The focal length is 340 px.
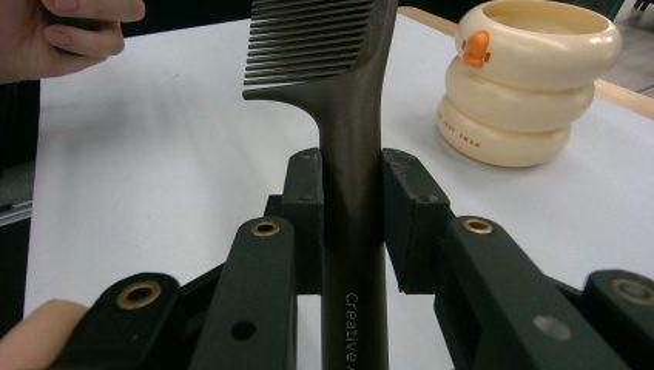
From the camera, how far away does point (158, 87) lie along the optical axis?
0.359m

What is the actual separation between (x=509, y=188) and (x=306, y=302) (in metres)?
0.171

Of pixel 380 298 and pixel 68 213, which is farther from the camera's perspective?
pixel 68 213

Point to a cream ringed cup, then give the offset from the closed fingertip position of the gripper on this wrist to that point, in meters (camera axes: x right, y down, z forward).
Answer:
(529,80), offset (0.119, -0.072, 0.098)

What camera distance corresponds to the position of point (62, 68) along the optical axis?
24.6cm

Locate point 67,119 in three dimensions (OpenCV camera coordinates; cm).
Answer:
(-24.4, -6.1, 31.2)

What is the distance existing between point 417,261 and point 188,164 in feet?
0.763

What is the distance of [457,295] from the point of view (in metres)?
0.067

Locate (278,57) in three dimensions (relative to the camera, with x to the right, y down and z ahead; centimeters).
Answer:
(-1.4, -3.7, 9.7)

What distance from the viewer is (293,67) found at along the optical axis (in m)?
0.095

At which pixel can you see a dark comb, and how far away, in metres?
(344, 93), 0.089 metres

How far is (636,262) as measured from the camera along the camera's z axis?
0.653 feet

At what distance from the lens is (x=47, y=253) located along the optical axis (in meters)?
0.204

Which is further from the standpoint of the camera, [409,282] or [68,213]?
[68,213]

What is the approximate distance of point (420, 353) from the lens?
6.35 inches

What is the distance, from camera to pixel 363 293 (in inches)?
3.50

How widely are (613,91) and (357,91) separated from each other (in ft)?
1.509

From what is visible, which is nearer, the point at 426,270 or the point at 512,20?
the point at 426,270

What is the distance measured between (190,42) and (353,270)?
18.22 inches
